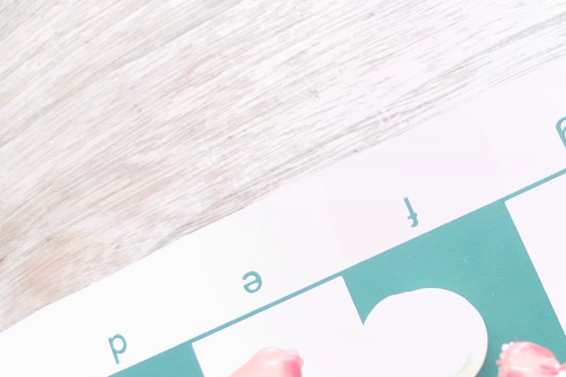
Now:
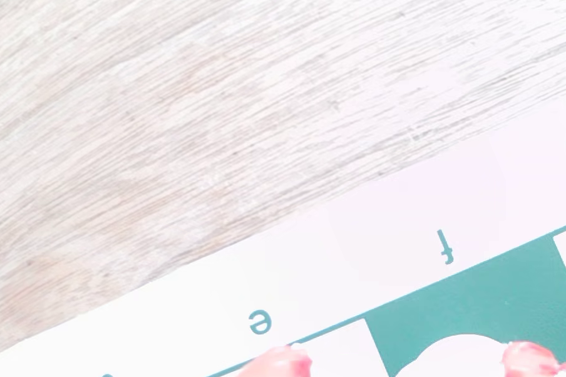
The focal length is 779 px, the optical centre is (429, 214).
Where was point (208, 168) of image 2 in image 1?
[206, 151]
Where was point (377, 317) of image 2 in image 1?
[352, 274]
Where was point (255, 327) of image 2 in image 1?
[247, 286]
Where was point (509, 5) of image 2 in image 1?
[466, 4]
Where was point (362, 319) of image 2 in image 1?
[339, 277]
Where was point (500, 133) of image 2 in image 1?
[457, 114]
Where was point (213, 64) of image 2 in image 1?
[210, 62]
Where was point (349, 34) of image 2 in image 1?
[327, 32]
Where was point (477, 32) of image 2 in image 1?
[437, 27]
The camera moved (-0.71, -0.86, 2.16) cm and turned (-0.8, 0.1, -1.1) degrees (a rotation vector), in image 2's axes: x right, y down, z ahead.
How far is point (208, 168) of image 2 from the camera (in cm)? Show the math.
In image 1: (206, 151)
Lens distortion: too large to triangulate
Estimated depth ~ 15.0 cm
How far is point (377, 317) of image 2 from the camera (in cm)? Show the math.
In image 1: (352, 274)
Lens distortion: small
Corrected for the turn = (352, 274) rotated by (0.8, -0.1, 1.1) degrees = (350, 262)
Parallax in y = 262 - 317 = -55 px
Pixels from centre = 262 - 214 = 48 px
Depth = (focal length * move down - pixels from centre * move ahead) / parallax = (779 * (-0.86) - 48 * 2.16) / (-55) = (-669.94 - 103.68) / (-55) = -773.62 / (-55) = 14.1 cm
